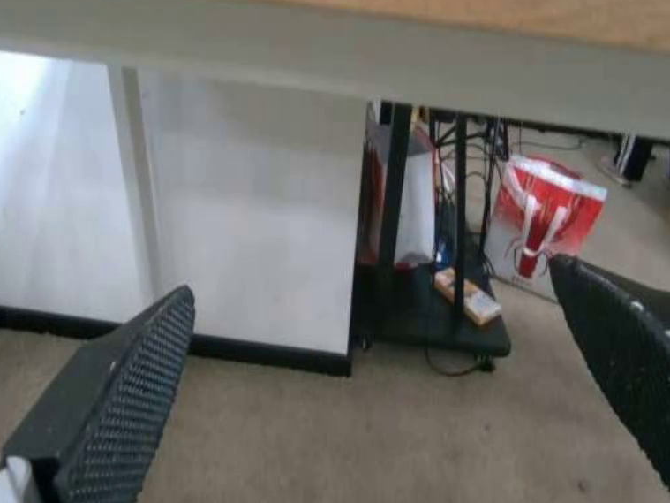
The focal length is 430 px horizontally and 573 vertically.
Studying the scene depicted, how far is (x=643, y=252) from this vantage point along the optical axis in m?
1.704

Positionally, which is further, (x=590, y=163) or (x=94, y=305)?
(x=590, y=163)

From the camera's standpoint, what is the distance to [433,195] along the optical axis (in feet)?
3.819

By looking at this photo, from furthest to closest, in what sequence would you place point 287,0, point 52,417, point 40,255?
point 40,255
point 287,0
point 52,417

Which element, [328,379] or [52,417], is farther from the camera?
[328,379]

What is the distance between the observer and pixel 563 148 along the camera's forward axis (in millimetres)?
2645

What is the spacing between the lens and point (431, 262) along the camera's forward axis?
129.8 centimetres

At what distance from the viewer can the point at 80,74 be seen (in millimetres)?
834

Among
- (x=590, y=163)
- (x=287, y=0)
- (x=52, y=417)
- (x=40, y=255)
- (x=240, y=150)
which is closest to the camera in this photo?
(x=52, y=417)

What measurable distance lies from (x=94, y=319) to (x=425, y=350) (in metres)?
0.856

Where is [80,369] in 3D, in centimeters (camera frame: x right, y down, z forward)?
(-5.1, 1.8, 8.6)

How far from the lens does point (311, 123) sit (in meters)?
0.845

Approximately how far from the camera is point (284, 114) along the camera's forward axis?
84.1 centimetres

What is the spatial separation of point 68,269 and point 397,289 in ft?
2.754

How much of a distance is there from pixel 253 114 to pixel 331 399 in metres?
0.515

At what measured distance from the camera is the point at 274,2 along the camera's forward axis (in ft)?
0.525

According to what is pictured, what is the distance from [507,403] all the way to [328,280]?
49.8 centimetres

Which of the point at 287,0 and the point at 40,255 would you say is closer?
the point at 287,0

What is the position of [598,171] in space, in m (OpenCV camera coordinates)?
(1.477, -0.333, 2.378)

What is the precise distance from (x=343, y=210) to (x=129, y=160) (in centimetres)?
42.1

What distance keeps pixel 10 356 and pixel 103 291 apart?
0.252 m

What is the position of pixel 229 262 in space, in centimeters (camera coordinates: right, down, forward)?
(-23.7, 1.9, 97.2)

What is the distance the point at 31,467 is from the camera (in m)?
0.067
